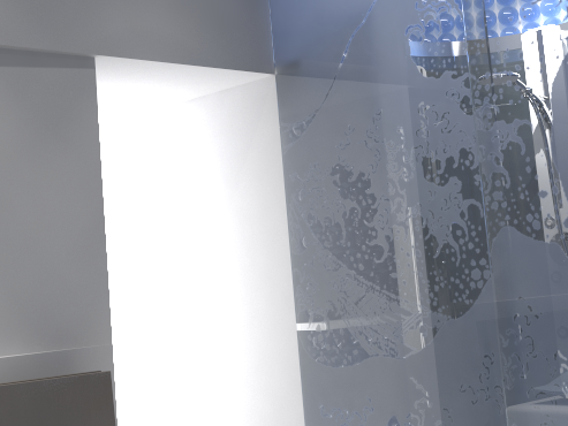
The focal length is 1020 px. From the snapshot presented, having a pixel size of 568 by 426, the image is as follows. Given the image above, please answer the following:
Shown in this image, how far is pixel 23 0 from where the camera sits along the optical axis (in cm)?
364

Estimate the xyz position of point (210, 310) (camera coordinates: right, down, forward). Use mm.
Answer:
(-354, 464, 4899)

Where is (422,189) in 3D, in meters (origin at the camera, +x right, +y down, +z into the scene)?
(0.52, -0.09, 3.95)

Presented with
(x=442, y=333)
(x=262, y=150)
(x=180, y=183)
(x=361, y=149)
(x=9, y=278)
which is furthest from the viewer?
(x=180, y=183)

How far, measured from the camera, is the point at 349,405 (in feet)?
13.9

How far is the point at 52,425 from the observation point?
3.35 m

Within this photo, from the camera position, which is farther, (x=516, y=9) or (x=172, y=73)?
(x=172, y=73)

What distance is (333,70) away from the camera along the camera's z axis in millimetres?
4263

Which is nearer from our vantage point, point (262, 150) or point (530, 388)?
point (530, 388)

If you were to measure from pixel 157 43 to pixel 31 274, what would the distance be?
110 centimetres

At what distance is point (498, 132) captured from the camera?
367 cm

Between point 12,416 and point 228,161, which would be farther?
point 228,161

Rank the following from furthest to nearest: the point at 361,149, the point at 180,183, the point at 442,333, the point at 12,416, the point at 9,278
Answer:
the point at 180,183 → the point at 361,149 → the point at 442,333 → the point at 9,278 → the point at 12,416

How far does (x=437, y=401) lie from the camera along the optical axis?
12.9 feet

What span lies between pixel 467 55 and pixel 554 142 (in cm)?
48

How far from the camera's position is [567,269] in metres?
3.50

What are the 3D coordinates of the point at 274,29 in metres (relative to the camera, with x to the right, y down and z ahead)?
(-0.04, -0.81, 4.51)

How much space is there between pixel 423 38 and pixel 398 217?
27.3 inches

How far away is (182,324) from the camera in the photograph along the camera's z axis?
5051 mm

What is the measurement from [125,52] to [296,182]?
967 millimetres

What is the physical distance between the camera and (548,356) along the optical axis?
3.56 meters

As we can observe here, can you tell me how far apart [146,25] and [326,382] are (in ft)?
5.41

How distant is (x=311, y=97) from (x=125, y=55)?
0.85m
